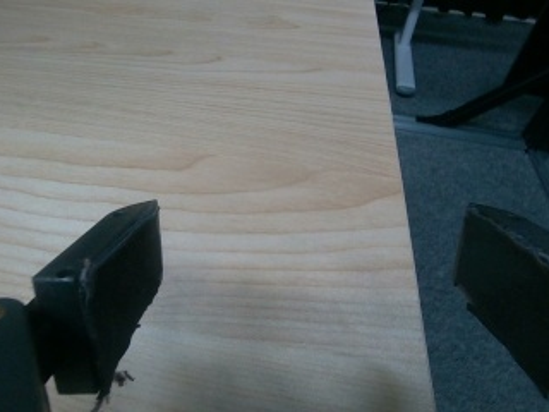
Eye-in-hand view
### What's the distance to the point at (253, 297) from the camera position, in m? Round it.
It's about 0.13 m away.

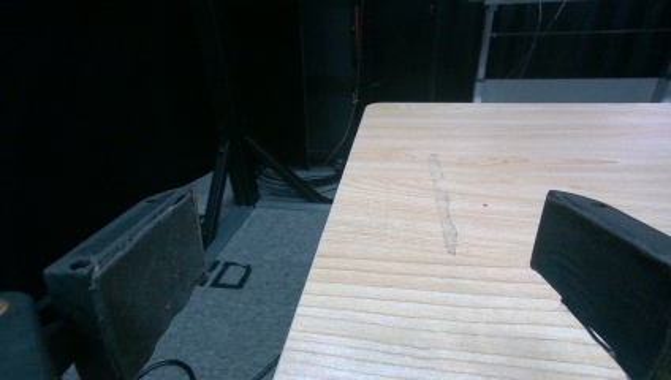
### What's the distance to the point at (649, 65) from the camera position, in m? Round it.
It's about 1.38 m away.

